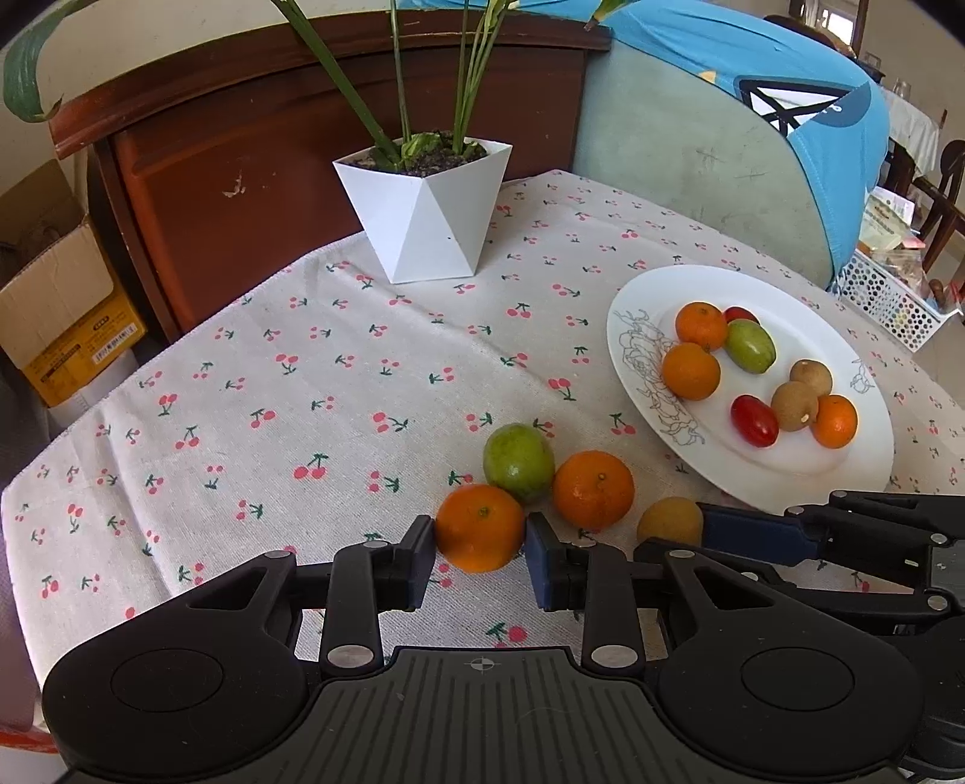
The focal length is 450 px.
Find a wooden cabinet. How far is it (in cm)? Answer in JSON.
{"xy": [242, 151], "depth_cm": 20.6}
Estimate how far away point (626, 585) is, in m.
0.085
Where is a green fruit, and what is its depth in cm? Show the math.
Pixel: (519, 462)
Opposite edges: (487, 442), (553, 479)
Size in pixels = sqrt((553 - 487)^2 + (479 - 442)^2) = 76 px
Physical size ≈ 3.0 cm
Distance from the camera = focal length * physical size / size in pixels = 450 * 3.0 / 76 = 17.8 cm
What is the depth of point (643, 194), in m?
0.443
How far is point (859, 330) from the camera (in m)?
0.288
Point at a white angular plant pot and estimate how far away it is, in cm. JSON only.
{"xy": [423, 211], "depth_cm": 23.7}
